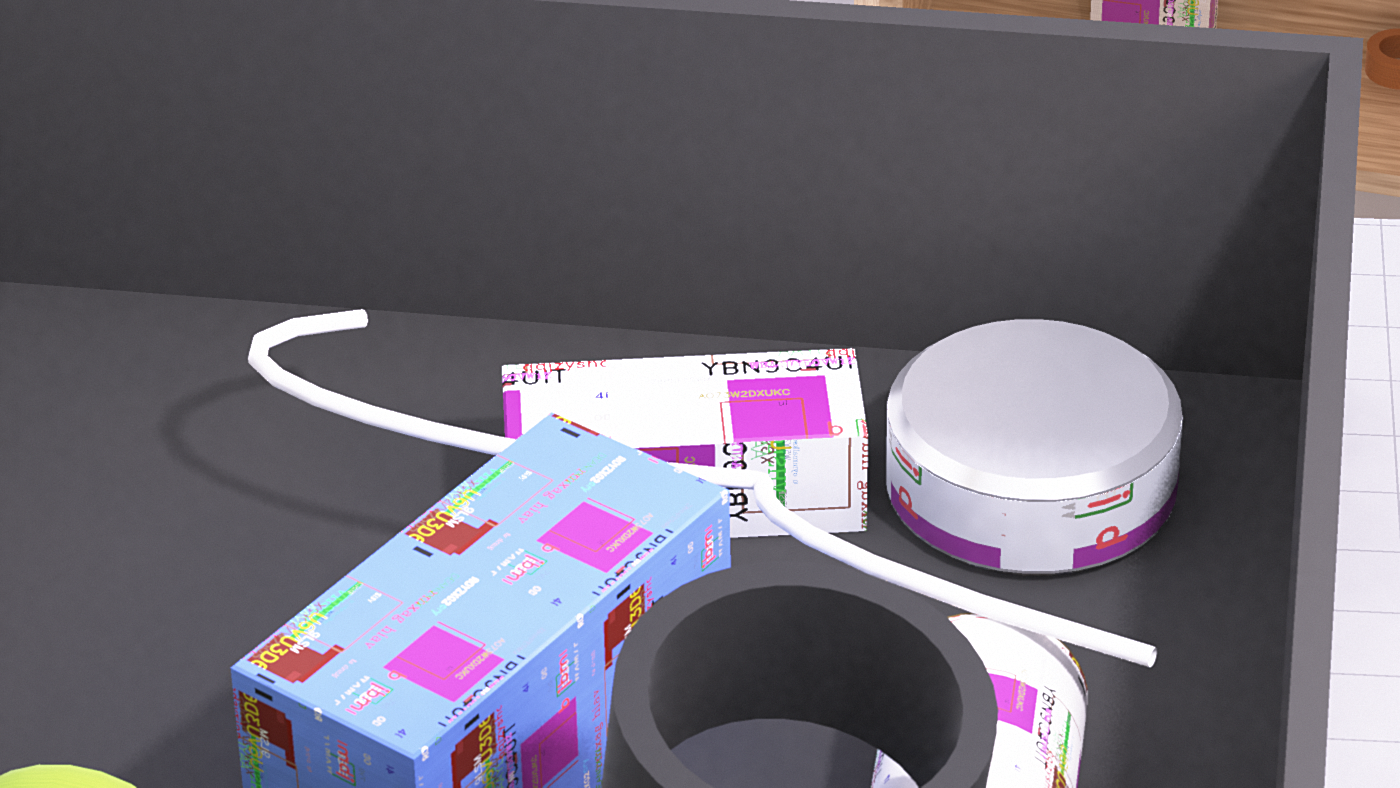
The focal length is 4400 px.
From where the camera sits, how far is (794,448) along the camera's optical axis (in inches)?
49.45

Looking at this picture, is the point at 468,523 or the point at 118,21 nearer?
the point at 468,523

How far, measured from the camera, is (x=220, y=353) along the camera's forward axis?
135.1 cm

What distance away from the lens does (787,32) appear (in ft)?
4.216

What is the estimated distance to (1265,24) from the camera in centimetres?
308.1

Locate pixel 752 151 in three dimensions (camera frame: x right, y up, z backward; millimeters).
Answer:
(16, 72, -1312)

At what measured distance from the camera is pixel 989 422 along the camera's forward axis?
1260 mm

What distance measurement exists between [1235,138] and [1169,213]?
33mm

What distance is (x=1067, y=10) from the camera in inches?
122.04

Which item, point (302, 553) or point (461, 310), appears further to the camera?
point (461, 310)

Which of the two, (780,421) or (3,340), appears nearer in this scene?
(780,421)

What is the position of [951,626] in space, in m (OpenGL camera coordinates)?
(0.062, -0.057, -1.077)

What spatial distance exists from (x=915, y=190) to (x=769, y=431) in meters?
0.101

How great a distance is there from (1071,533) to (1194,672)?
5.4 cm

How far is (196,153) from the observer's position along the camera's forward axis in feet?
4.405

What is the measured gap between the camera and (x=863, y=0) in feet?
9.304

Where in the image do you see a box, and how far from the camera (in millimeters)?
[482,626], 1136 millimeters

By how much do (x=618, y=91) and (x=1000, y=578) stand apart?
0.611ft
